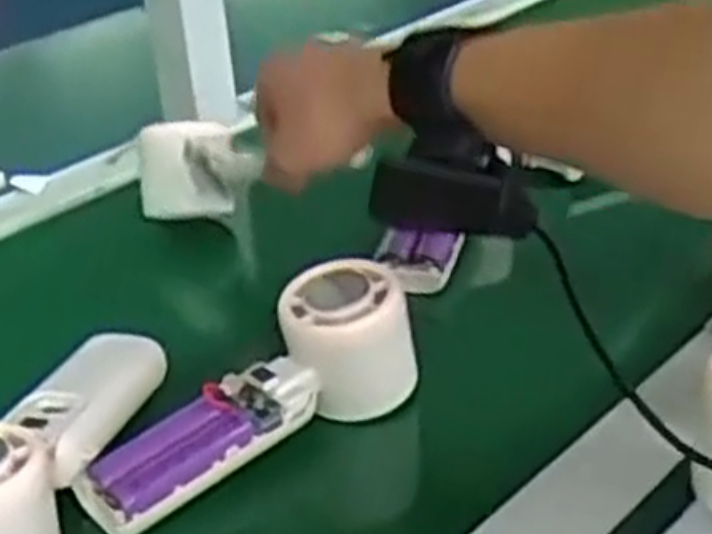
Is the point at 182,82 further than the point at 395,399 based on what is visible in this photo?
Yes

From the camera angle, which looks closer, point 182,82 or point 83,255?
point 83,255

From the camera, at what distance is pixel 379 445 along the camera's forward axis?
54.1 cm

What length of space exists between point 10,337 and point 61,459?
21.1cm

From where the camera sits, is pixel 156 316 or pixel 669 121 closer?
pixel 669 121

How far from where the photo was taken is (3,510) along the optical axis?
0.43 meters

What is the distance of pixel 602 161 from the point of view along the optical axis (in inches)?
17.81

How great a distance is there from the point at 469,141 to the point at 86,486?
21.8cm

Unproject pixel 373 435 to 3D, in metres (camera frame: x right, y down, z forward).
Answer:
(0.008, 0.077, 0.540)

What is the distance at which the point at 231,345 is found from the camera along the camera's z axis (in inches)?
29.18

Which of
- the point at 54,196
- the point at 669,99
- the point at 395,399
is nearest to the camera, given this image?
the point at 669,99

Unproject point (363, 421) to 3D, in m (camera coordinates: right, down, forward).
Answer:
(0.004, 0.070, 0.538)

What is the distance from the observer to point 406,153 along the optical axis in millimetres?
525

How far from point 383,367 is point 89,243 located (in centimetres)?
25.0

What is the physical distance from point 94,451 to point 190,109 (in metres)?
0.39

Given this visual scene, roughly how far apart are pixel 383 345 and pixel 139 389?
11.5 centimetres

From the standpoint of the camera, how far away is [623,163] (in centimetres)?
44.4

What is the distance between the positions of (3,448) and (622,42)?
0.28 meters

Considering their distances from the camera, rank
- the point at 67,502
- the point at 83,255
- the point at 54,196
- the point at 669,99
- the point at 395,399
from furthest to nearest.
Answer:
the point at 54,196 → the point at 83,255 → the point at 395,399 → the point at 67,502 → the point at 669,99

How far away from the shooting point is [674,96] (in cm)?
41.0

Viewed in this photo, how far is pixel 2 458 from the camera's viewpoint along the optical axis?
1.465 ft

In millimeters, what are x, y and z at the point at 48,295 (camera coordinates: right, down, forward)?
(-181, 17, 691)

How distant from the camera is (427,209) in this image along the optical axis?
1.676ft
